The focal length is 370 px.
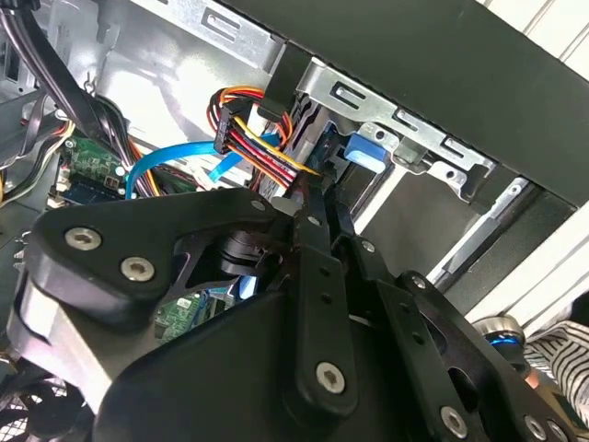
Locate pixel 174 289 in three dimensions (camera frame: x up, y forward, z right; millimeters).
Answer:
(-18, 94, -31)

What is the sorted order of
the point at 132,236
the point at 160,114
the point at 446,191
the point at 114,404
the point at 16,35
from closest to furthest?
the point at 114,404 → the point at 132,236 → the point at 16,35 → the point at 446,191 → the point at 160,114

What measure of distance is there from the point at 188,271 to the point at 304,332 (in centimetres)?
4.1

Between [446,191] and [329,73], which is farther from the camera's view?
[446,191]

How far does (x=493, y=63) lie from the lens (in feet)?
0.382

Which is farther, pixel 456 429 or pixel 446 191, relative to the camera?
pixel 446 191

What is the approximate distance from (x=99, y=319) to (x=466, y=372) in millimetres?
90

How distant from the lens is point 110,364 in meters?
0.062

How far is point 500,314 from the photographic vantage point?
0.420 m

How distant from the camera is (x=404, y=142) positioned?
0.149 metres

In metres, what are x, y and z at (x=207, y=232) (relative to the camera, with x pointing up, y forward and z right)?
(-0.003, 0.093, -0.022)

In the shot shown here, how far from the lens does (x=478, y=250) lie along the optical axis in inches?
6.20

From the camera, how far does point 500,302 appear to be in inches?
16.17

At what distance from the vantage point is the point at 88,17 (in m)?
0.207

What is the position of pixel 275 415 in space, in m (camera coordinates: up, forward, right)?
(-0.033, 0.060, -0.003)

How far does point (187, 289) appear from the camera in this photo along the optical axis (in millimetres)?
100

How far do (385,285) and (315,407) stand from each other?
1.96 inches

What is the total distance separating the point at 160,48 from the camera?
269 millimetres

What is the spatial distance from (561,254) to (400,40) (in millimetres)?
372

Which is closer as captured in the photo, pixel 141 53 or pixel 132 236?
pixel 132 236

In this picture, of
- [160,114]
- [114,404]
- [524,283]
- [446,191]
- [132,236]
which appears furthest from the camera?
[524,283]

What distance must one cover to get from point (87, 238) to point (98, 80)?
7.80 inches

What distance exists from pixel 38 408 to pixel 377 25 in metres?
0.398
